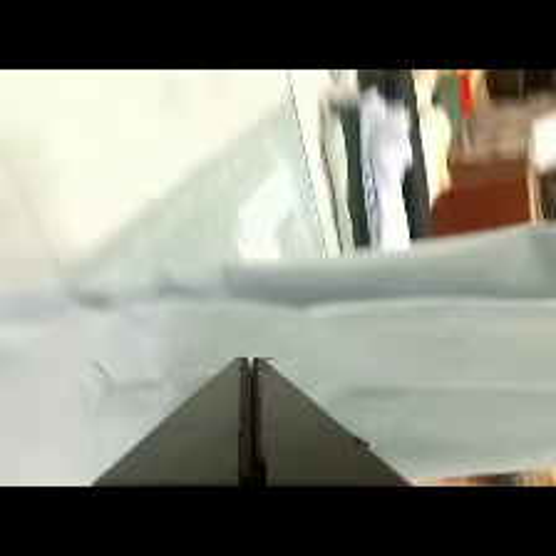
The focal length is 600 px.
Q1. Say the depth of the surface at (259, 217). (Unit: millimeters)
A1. 588

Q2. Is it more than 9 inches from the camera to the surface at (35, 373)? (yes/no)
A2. yes

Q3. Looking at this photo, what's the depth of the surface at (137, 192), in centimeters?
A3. 41.7

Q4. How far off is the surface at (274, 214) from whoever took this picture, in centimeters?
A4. 61.8

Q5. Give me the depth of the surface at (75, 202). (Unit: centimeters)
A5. 36.4

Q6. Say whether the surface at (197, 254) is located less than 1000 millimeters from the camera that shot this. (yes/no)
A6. yes

